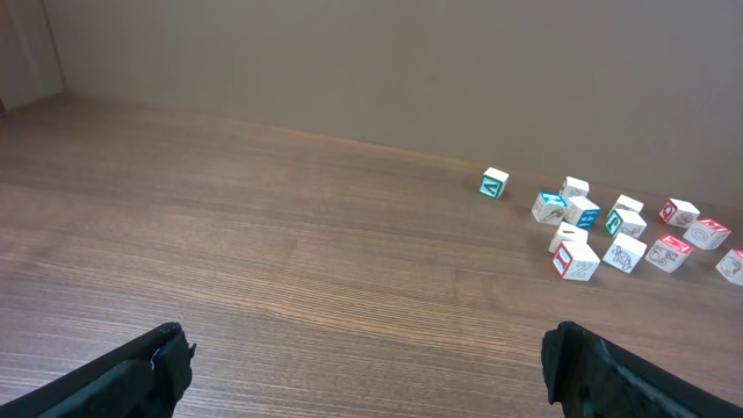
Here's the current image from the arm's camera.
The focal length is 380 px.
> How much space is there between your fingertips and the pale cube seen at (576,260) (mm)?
roughly 362 mm
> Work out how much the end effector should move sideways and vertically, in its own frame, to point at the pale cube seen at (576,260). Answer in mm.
211 mm to the right and 145 mm down
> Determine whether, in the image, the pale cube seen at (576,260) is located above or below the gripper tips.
above
